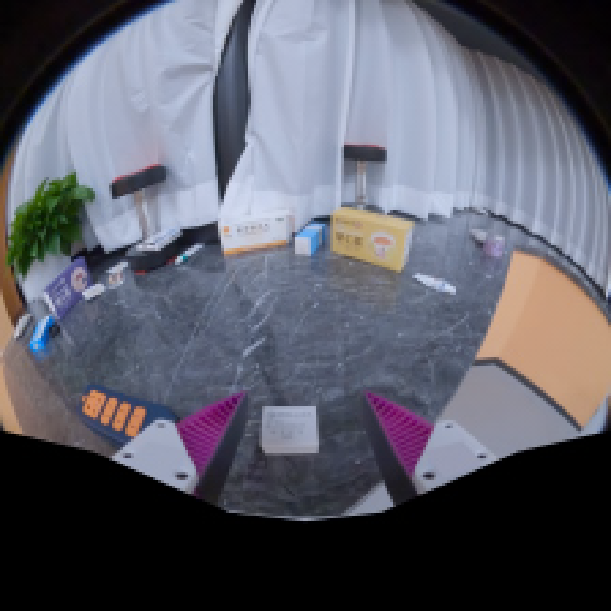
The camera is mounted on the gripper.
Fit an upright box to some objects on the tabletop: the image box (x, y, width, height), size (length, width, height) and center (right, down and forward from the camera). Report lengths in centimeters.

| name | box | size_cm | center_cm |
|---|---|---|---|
| small white box | [262, 406, 57, 50] | [5.0, 4.2, 2.8] | [-1.3, 12.2, 20.3] |

